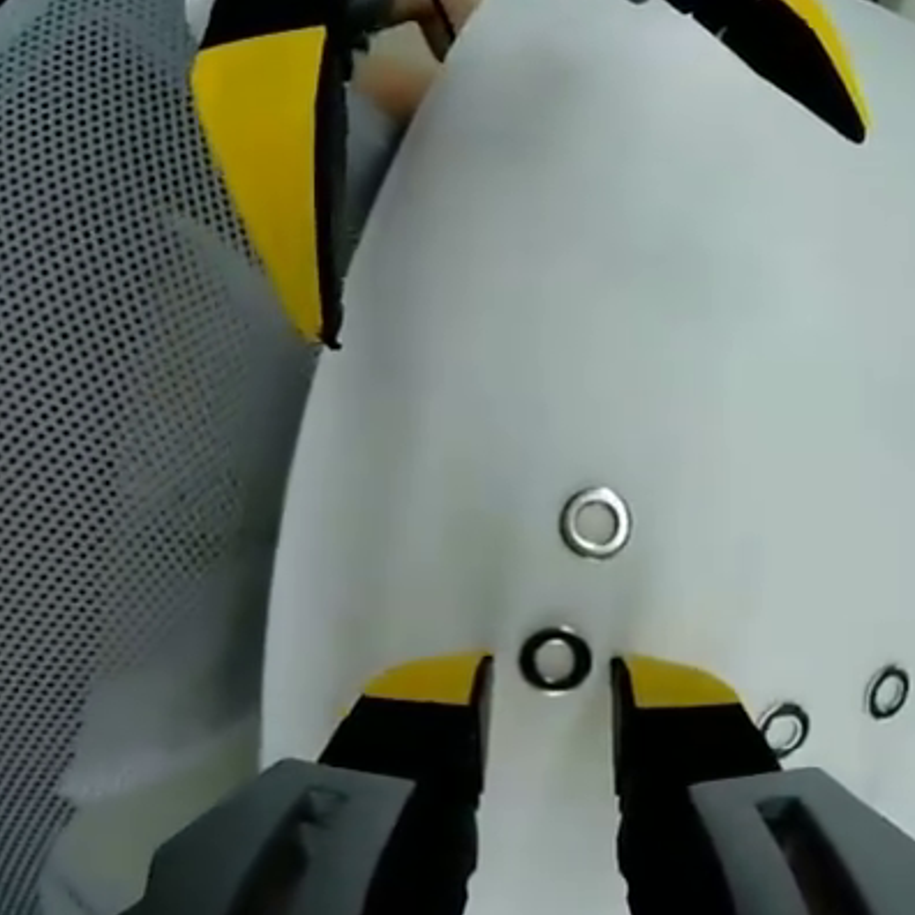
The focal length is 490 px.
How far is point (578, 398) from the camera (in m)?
0.140
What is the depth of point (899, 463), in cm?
12.8
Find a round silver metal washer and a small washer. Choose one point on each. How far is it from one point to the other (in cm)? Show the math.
Round silver metal washer: pixel (601, 497), depth ≈ 13.3 cm
Small washer: pixel (562, 641), depth ≈ 12.5 cm
Difference in the image plane ≈ 4.0 cm
Depth difference = 13.3 − 12.5 = 0.8 cm
Straight-line distance = √(difference in the image plane² + depth difference²) = √(4.0² + 0.8²) = 4.1 cm
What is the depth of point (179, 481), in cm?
11.5
